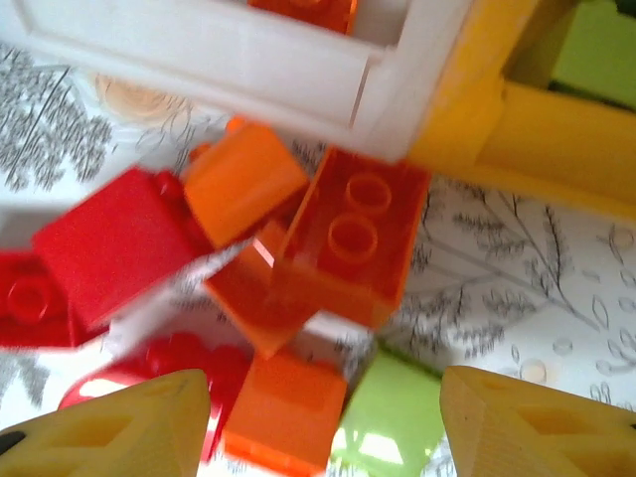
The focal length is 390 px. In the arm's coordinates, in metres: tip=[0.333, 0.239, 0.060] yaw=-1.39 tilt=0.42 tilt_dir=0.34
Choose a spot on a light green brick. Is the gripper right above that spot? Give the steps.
Light green brick: pixel (393, 411)
Spot straight below the gripper: (333, 336)
Gap right in the picture: about 0.020 m
Gap up in the picture: about -0.020 m
Picture right, in the arm's axes = (cos(yaw), sin(yaw)) = (cos(-1.39), sin(-1.39)) = (0.180, -0.984)
Picture up, in the arm's axes = (-sin(yaw), cos(yaw)) = (0.984, 0.180)
Move = gap right * picture right + gap up * picture up = 0.020 * (0.180, -0.984) + (-0.020) * (0.984, 0.180) = (-0.016, -0.023) m
New position = tip + move = (0.333, 0.239) + (-0.016, -0.023) = (0.317, 0.216) m
Length of the move = sqrt((-0.016)^2 + (-0.023)^2) = 0.028 m
Lined up (within 0.02 m)? 0.028 >= 0.02, so no
